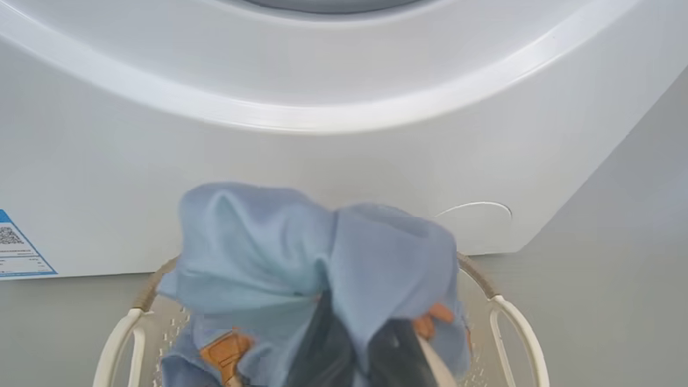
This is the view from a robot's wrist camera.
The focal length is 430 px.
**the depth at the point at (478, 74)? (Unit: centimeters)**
30.5cm.

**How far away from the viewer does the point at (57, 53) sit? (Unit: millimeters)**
240mm.

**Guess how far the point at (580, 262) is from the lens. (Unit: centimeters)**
55.2cm.

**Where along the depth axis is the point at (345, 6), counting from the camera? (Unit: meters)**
0.260m.

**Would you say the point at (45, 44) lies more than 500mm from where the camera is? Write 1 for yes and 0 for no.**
0

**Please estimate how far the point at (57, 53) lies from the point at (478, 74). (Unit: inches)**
10.1in.

